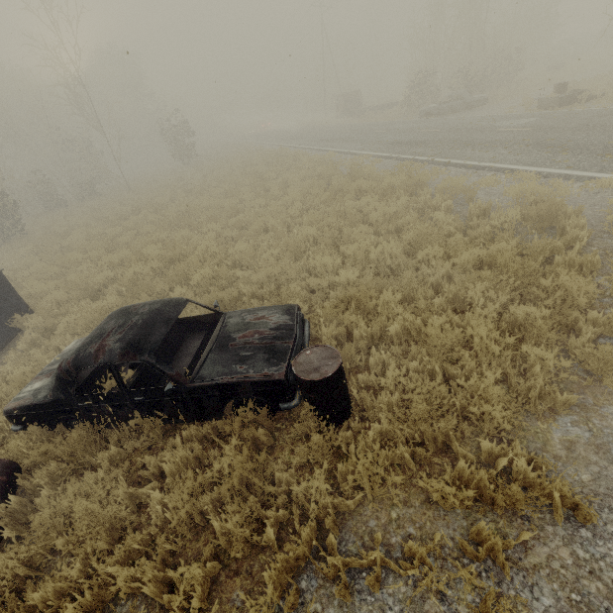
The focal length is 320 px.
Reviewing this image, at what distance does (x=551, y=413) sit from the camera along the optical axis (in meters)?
3.46

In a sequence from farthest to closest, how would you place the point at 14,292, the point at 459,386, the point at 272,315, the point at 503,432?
the point at 14,292, the point at 272,315, the point at 459,386, the point at 503,432

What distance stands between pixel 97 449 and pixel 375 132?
890 inches

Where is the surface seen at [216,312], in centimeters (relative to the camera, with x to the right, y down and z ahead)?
(-145, 10, 508)

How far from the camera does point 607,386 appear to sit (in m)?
3.57

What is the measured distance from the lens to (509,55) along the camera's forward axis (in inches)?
964

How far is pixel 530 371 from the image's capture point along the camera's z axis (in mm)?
3619

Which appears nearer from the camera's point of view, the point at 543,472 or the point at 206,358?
the point at 543,472

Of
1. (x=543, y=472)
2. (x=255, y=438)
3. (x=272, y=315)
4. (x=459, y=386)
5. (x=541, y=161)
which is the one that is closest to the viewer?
(x=543, y=472)

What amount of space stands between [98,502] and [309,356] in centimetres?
299

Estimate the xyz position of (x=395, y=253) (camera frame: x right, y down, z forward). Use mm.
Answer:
(1772, -1061, 6358)

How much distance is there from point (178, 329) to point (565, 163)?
10.5 meters

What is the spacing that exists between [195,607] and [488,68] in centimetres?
3357

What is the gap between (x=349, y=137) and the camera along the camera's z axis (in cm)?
2210

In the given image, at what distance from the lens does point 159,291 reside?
24.8 feet

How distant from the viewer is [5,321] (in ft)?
26.2

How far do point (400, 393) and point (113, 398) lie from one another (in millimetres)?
3654

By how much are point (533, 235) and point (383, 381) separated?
16.0 feet

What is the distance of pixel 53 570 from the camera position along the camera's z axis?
319 cm

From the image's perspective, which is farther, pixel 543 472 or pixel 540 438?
pixel 540 438

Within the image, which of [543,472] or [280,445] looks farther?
[280,445]
